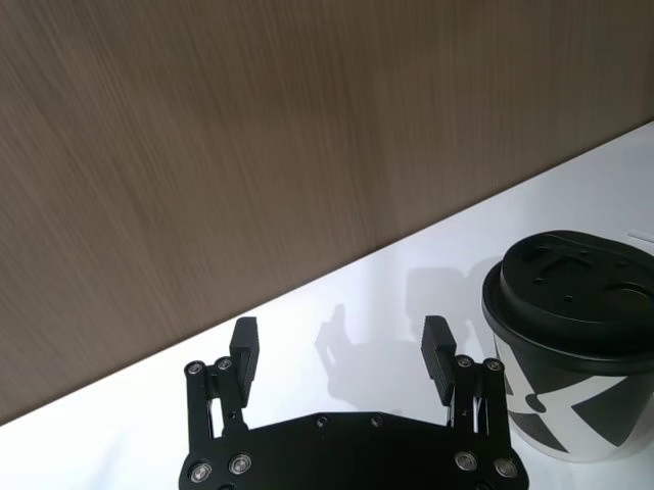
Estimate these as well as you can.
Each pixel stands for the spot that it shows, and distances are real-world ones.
Pixel (596,31) from pixel (358,218), distance? Round it.
Approximately 37 centimetres
What depth does the camera see pixel (229,373) at? Round it.
Approximately 15 centimetres
Which one's nearer, pixel (596,31) or pixel (18,228)?
Pixel (18,228)
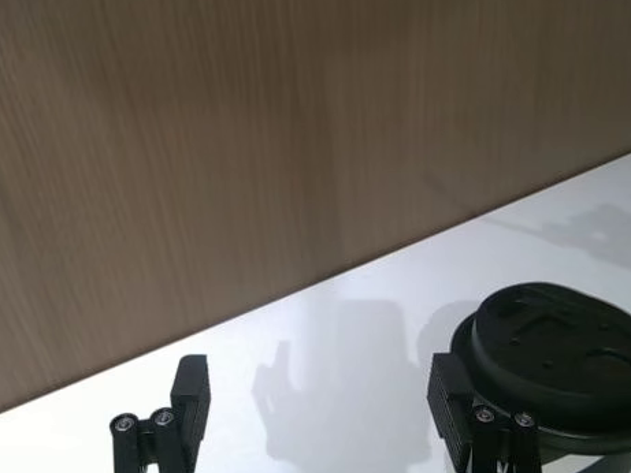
Pixel (169,256) from pixel (188,295), distance? Round it.
Approximately 4 centimetres
What depth does the camera see pixel (561,59) at? Round it.
Approximately 47 centimetres
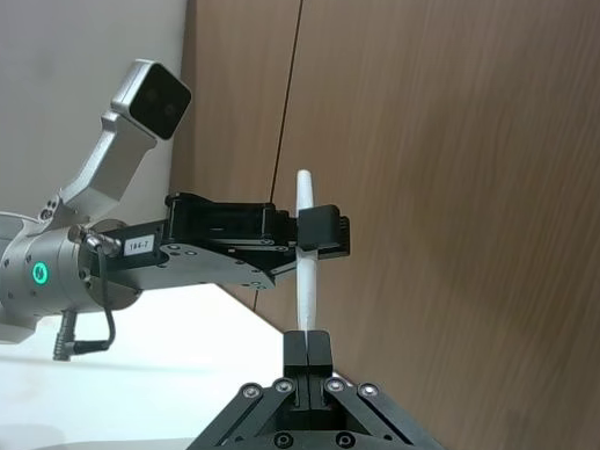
Pixel (475,33) from pixel (50,396), distance? Round it.
Approximately 57 centimetres
What depth does the camera see pixel (383,197) at? Round it.
Approximately 54 centimetres
